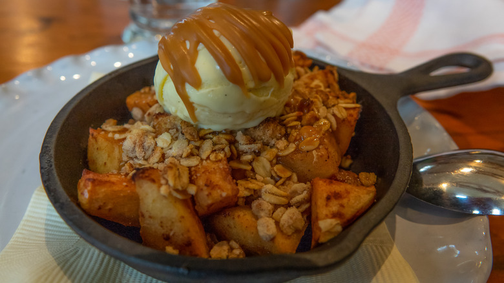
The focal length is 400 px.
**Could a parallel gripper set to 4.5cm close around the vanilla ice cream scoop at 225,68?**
No.

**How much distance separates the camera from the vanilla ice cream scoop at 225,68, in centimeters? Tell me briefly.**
15.8cm.

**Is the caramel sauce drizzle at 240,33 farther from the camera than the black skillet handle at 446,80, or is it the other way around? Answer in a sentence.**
That would be the black skillet handle.

